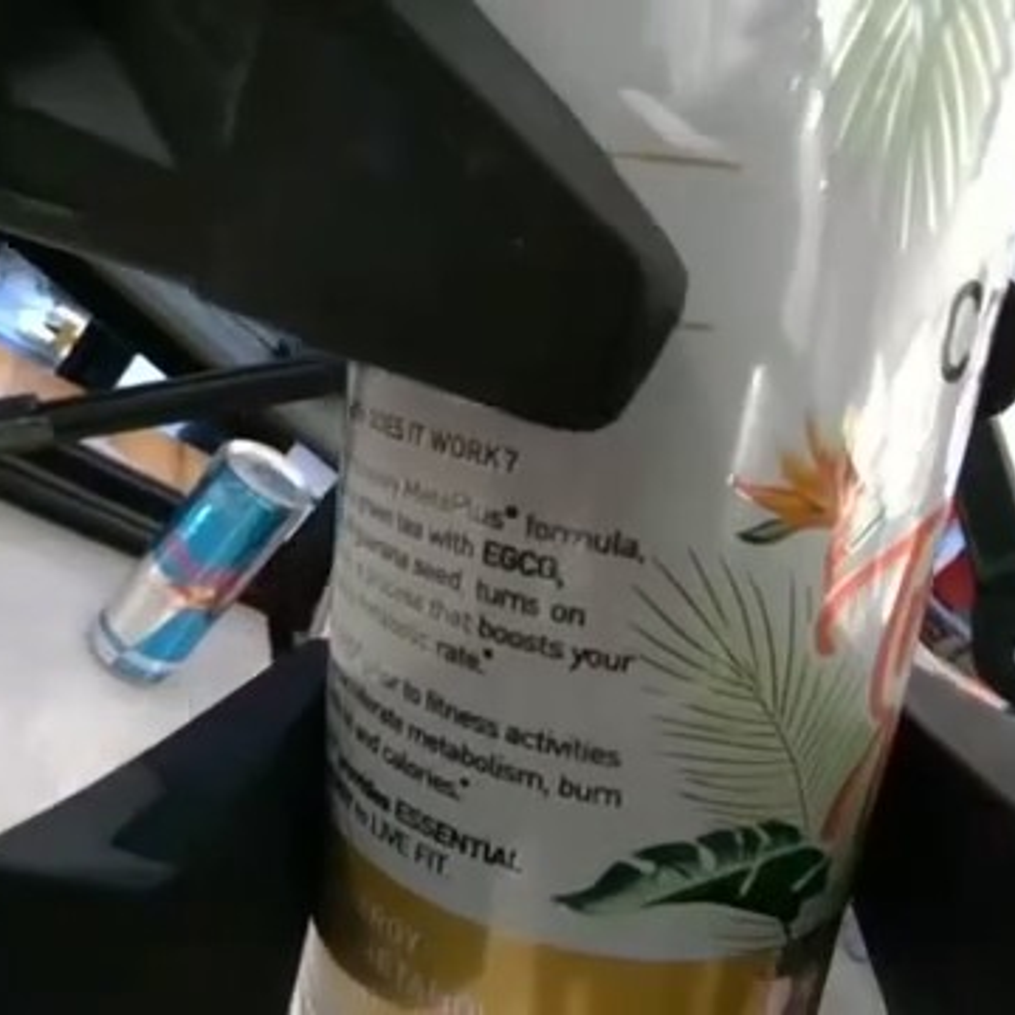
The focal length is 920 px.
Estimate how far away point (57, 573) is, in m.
0.509
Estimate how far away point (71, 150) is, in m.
0.082
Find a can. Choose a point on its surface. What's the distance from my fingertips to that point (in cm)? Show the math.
Where the fingertips would meet: at (552, 676), depth ~ 11.0 cm
Can: at (249, 503), depth ~ 45.0 cm
Forward = object depth - fingertip depth = 45.0 - 11.0 = 34.0 cm
Right of the fingertips ~ -11.8 cm
Down from the fingertips ~ -2.6 cm
Distance = sqrt(forward**2 + right**2 + down**2) = sqrt(34.0**2 + (-11.8)**2 + (-2.6)**2) = 36.1 cm
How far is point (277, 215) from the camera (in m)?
0.068
